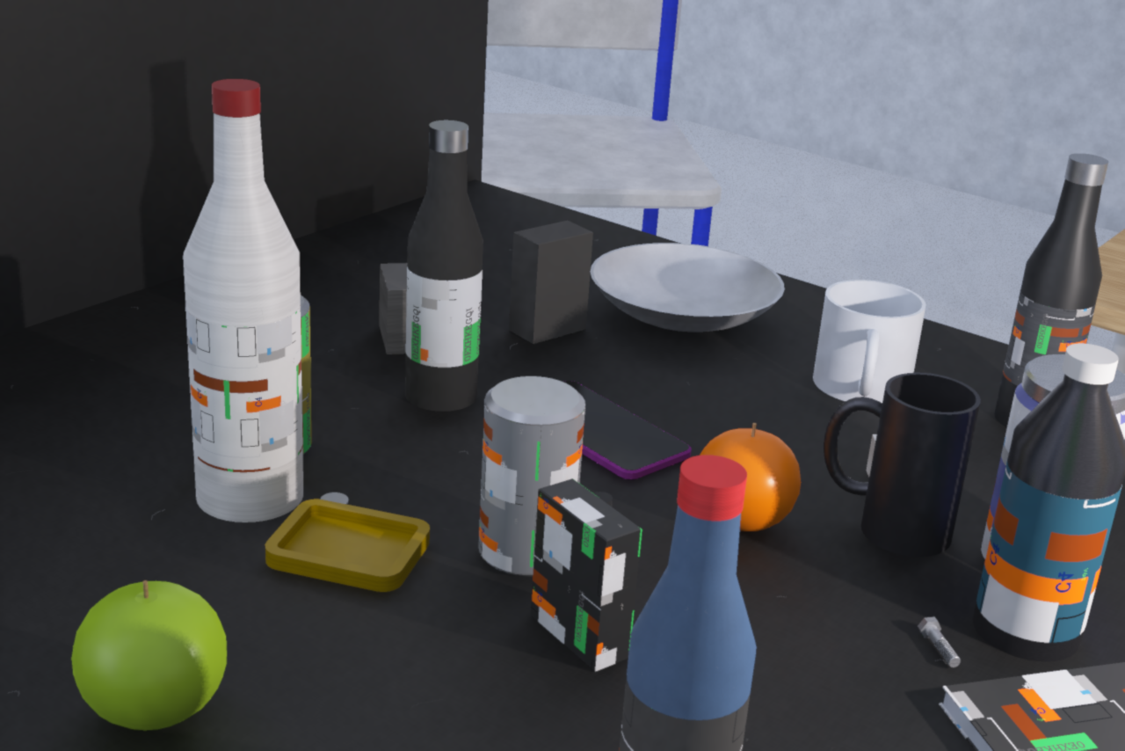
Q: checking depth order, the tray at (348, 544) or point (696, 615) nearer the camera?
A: Point (696, 615).
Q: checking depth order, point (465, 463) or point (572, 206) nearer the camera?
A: Point (465, 463).
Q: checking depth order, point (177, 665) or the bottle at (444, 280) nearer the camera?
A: Point (177, 665).
